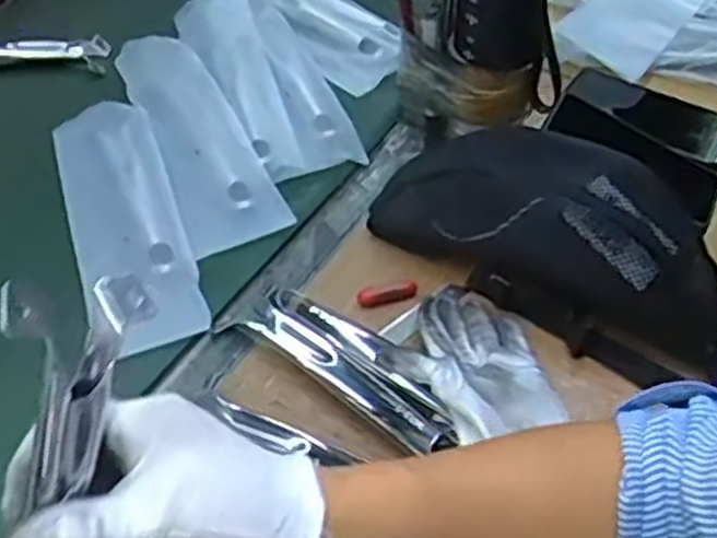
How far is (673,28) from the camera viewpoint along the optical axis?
2.955 ft

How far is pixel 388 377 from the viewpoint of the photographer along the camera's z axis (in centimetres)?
59.8

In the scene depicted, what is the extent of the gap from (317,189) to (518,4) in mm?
229

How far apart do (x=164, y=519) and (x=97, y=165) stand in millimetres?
492

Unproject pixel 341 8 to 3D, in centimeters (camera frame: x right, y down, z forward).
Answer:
(-1.9, -29.0, 93.8)

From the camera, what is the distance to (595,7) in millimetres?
923

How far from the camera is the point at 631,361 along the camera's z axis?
0.626m

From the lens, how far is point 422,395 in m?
0.584

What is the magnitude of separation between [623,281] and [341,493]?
341 millimetres

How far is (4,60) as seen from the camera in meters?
0.862

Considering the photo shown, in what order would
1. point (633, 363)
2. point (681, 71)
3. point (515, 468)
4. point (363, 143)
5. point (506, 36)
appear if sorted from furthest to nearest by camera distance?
point (681, 71) > point (363, 143) > point (506, 36) > point (633, 363) > point (515, 468)

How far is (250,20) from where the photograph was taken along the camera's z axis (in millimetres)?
909

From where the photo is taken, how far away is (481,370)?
0.608m

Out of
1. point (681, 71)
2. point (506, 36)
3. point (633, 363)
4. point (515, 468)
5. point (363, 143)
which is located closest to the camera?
point (515, 468)

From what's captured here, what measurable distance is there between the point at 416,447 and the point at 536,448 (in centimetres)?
15.7

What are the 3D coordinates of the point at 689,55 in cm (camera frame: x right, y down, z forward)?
(34.4, -22.2, 88.8)

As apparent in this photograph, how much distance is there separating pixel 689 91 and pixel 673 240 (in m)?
0.291

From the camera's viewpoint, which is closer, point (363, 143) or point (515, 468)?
point (515, 468)

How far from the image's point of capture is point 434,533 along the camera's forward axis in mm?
376

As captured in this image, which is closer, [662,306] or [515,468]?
[515,468]

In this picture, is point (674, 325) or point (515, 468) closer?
point (515, 468)

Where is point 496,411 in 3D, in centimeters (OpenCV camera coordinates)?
(9.0, 9.3, 55.3)

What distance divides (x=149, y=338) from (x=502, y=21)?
1.236ft
